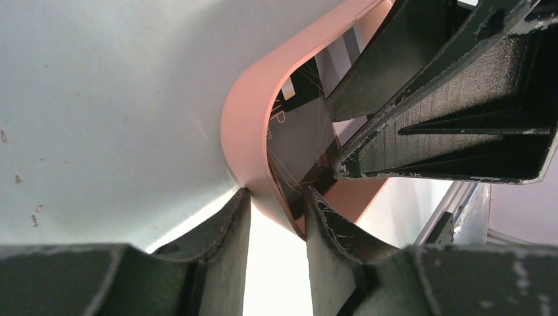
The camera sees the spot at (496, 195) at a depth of 58.0 cm.
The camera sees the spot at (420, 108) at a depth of 11.1 cm.
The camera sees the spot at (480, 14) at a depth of 9.2 cm.
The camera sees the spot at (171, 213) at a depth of 13.7 cm.
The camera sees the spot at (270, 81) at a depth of 11.6 cm.
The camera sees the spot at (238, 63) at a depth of 14.5 cm.
